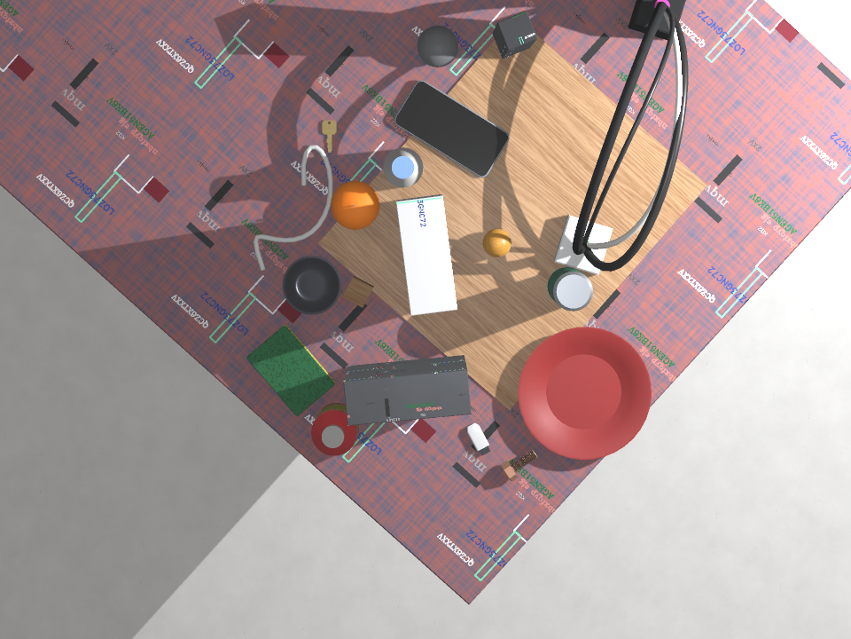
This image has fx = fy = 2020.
measured depth of the bottle located at 333,430:
2.7 meters
the box located at 426,255 depth:
2.6 meters
larger camera distance the spot at 272,335 or the spot at 616,458:
The spot at 616,458
the ball located at 437,46 observed depth:
2.7 meters
which nearer the spot at 429,83 or the spot at 840,524:
The spot at 429,83
distance from camera to the bowl located at 311,285:
2.8 meters
